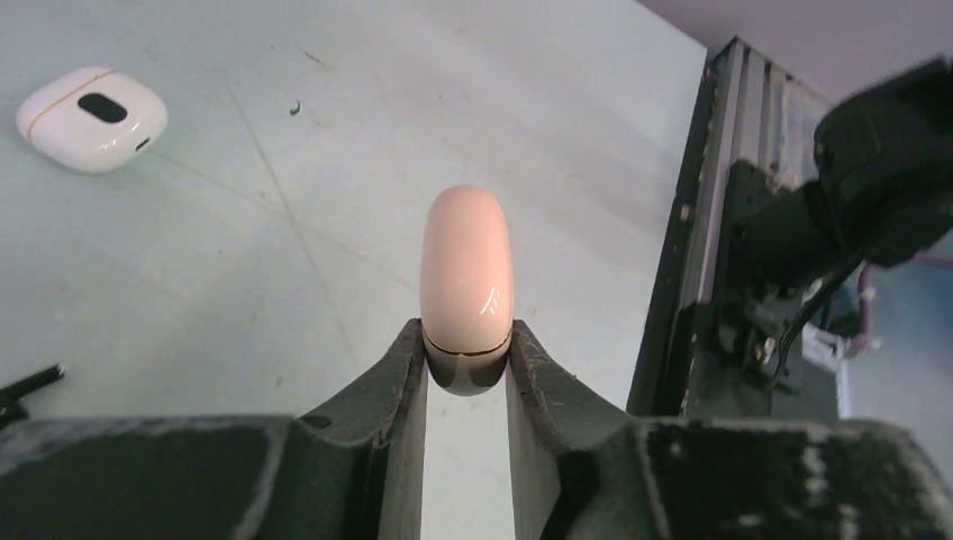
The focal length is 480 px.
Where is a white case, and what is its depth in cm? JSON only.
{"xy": [92, 117], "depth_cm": 21.4}
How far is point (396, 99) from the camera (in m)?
0.318
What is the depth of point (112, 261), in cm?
21.2
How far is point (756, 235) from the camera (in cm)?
34.2
